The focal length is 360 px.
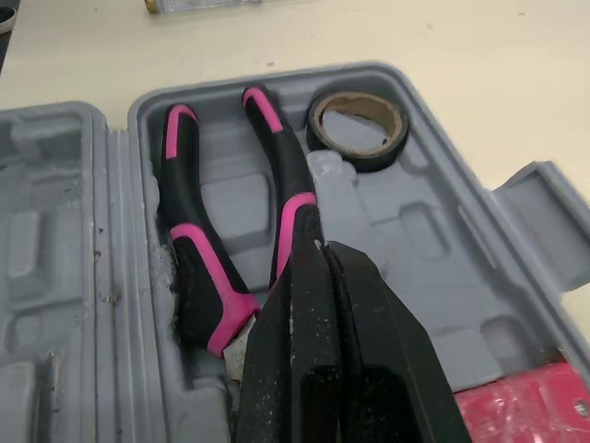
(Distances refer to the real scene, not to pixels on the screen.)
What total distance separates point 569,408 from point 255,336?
8.8 centimetres

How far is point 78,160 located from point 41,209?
0.023 m

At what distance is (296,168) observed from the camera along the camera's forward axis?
0.129 m

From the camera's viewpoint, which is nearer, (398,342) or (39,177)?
(398,342)

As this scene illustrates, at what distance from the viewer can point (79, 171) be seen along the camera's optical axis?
5.37 inches

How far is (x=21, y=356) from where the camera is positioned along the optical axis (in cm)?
10.2

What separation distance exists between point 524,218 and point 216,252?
103 millimetres

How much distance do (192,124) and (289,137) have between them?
41mm

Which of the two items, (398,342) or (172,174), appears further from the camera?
(172,174)

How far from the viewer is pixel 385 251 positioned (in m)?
0.126

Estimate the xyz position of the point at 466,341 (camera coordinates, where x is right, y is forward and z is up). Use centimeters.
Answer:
(5.1, 10.6, -3.5)

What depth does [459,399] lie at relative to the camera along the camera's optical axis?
9.4 centimetres

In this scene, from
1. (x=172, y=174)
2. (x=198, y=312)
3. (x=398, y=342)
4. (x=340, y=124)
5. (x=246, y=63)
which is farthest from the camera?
(x=246, y=63)

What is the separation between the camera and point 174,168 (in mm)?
128

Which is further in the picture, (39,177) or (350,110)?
(350,110)

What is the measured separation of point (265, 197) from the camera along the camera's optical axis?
13.7 centimetres

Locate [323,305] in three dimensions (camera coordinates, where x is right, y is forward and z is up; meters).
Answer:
(0.005, 0.065, -0.015)

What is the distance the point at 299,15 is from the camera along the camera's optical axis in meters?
0.218

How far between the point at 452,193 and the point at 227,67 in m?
0.129

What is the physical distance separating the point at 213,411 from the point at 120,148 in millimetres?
97

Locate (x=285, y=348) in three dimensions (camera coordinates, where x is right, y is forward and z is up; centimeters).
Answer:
(-0.2, 6.1, -2.1)

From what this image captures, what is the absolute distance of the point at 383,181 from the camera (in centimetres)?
14.3

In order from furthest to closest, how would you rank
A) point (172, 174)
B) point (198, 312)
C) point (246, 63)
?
point (246, 63)
point (172, 174)
point (198, 312)
